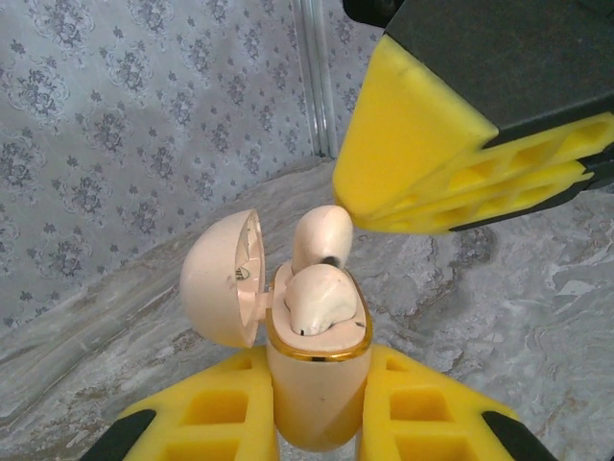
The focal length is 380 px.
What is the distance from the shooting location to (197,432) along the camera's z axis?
0.057 m

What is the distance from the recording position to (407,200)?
0.088m

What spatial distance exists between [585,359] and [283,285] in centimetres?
32.0

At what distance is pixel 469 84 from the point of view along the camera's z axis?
74 mm

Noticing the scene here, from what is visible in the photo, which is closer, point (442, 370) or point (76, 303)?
point (442, 370)

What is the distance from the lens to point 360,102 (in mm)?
89

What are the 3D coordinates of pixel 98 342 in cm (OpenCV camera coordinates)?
(-22.3, 11.6, 39.0)

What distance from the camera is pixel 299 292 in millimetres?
74

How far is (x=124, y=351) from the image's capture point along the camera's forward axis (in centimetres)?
37.2

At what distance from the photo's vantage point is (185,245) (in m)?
0.541

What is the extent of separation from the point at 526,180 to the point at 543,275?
352 mm

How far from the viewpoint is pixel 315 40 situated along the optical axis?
2.415 feet

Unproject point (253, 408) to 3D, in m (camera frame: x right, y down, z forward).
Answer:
(-0.010, 0.030, 0.063)

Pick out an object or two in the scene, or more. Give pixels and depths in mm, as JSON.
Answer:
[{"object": "open charging case", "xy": [317, 408], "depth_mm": 71}, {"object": "raised earbud", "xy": [321, 240], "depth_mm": 85}]

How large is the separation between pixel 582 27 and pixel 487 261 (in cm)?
37.8

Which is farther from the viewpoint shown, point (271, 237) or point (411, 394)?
point (271, 237)

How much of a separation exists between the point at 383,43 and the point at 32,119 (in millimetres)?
488
